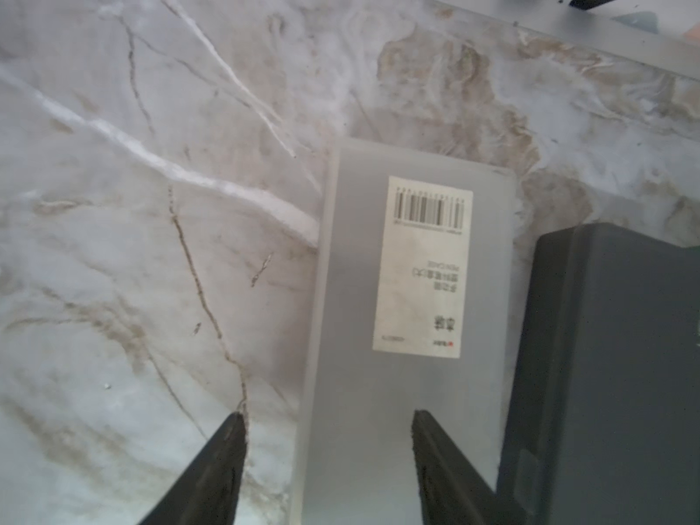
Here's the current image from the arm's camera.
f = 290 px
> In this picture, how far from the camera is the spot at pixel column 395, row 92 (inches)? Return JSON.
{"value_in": 5.1}
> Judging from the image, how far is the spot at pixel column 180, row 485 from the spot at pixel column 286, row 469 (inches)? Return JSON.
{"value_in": 2.3}
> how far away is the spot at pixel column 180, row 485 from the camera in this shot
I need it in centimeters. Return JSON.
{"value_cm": 6.3}
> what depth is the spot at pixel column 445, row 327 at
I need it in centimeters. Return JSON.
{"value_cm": 11.5}
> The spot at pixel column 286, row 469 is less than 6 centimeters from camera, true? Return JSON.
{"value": false}
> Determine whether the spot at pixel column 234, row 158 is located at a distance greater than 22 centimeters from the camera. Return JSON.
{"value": false}
